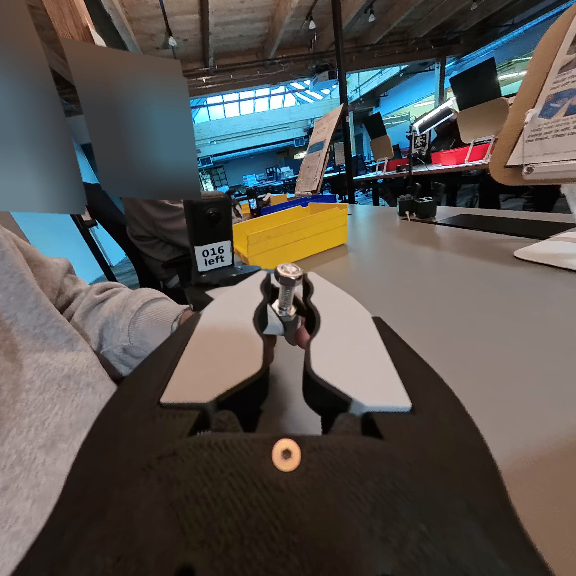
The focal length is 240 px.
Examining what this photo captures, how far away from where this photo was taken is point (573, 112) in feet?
1.01

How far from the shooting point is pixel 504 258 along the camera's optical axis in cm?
41.8

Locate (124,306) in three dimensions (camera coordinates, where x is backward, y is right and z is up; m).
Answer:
(-0.321, -0.217, -0.024)

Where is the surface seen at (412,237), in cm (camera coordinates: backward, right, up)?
(-61.3, 31.7, 12.9)

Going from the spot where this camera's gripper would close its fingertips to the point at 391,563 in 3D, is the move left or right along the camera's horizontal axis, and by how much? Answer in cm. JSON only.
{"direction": "right", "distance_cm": 1.7}

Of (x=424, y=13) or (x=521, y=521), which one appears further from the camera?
(x=424, y=13)

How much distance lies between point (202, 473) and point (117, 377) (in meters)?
0.38

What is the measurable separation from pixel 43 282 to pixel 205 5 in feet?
16.40

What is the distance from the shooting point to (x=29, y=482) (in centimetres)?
18.5

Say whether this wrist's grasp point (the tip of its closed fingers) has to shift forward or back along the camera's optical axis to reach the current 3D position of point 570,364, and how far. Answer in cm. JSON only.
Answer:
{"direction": "forward", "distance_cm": 7.5}

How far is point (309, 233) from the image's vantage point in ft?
1.96

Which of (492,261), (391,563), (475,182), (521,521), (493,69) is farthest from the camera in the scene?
(475,182)

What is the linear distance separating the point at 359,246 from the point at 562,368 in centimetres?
45.8

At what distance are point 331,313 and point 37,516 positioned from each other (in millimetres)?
265

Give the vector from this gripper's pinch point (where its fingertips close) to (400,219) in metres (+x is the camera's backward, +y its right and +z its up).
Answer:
(-0.643, 0.369, 0.217)

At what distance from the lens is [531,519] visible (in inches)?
5.50

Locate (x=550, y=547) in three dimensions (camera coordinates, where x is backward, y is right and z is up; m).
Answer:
(-0.129, 0.140, -0.139)

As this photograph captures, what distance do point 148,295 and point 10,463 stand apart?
0.19m

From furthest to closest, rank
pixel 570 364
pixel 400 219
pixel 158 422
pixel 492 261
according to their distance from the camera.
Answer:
pixel 400 219, pixel 492 261, pixel 570 364, pixel 158 422

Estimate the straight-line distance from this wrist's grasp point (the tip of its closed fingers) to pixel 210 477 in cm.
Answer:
10.9

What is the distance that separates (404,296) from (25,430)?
451 millimetres

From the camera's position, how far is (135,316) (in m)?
0.31

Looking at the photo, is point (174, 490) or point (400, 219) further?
point (400, 219)

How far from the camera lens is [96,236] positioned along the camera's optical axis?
3.86 metres

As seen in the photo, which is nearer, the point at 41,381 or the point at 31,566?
the point at 31,566

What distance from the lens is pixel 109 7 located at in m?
2.82

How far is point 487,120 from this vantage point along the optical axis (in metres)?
1.60
